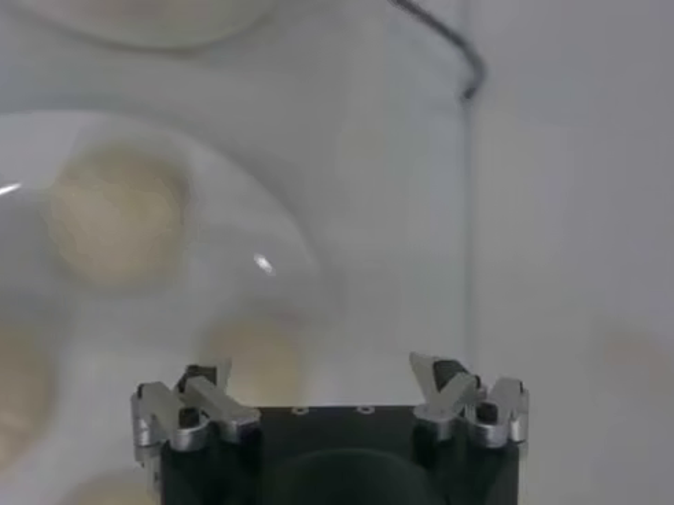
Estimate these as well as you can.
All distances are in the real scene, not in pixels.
As the crow flies, point (257, 162) to point (509, 45) is 27.7 cm.
The estimated depth of point (142, 325) from the camera is 29.1 cm.
Point (257, 162) is farther from the camera than point (176, 310) by 5.2 cm.
The distance from point (77, 54) to point (43, 302) is 16.9 cm.
The direct distance between point (596, 180) and point (142, 325) works out to 35.3 cm.
From the viewpoint, point (509, 45) is farther than point (596, 180) by approximately 8.4 cm.
Point (43, 302) has a depth from the camera of 26.1 cm.
